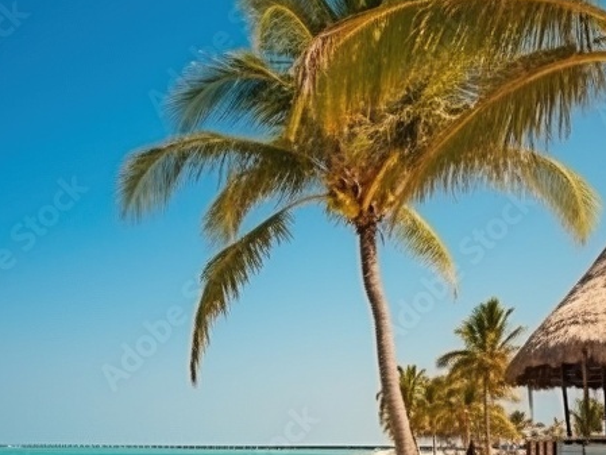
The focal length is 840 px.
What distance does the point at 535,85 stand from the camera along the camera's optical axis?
6.52 m

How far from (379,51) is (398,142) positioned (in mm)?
4445

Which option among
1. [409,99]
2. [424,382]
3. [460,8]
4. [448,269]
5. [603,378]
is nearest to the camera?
[460,8]

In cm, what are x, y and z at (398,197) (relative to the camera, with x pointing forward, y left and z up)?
(743, -84, 25)

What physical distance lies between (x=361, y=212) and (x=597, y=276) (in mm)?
6119

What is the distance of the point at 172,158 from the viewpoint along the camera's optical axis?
37.0 ft

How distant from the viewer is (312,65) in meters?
5.87

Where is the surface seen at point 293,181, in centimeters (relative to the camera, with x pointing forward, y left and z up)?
(1143, 13, 61)

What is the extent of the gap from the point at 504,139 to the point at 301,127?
13.8ft

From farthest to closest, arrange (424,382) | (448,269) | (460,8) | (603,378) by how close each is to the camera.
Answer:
1. (424,382)
2. (603,378)
3. (448,269)
4. (460,8)

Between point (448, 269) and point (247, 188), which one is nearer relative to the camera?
point (247, 188)

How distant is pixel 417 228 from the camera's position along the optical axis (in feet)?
43.1

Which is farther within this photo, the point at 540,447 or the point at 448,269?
the point at 540,447

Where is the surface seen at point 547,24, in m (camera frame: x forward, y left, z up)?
(6.19, -1.76, 1.45)

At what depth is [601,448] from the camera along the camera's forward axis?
13.7 m

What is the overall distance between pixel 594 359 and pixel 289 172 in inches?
233

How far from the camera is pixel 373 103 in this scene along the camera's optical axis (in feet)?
21.8

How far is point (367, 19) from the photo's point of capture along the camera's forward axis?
6024 millimetres

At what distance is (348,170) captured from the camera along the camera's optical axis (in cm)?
1104

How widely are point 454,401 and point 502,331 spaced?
46.6 ft

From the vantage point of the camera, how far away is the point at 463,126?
681 centimetres

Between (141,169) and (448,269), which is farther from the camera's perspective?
(448,269)

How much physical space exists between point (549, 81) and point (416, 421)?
44812 millimetres
